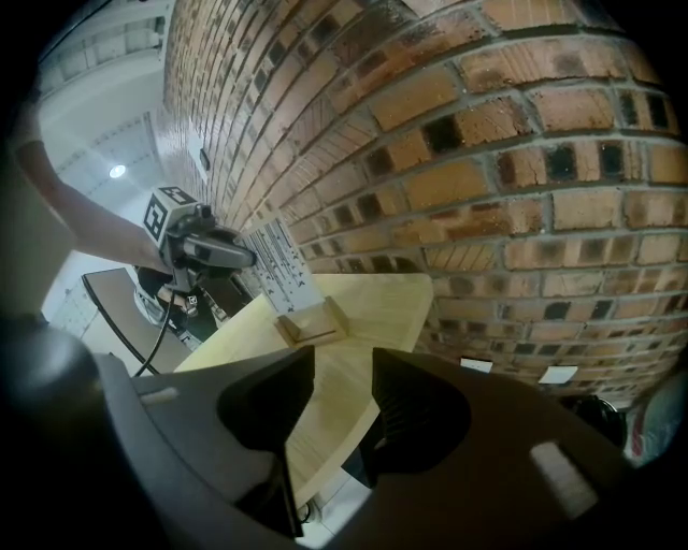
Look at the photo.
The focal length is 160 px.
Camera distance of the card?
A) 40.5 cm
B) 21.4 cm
B) 21.4 cm
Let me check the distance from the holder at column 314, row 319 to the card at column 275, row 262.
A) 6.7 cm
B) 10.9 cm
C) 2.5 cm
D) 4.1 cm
B) 10.9 cm
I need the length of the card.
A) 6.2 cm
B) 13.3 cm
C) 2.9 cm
B) 13.3 cm
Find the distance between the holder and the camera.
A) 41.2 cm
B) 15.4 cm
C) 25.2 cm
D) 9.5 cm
C) 25.2 cm
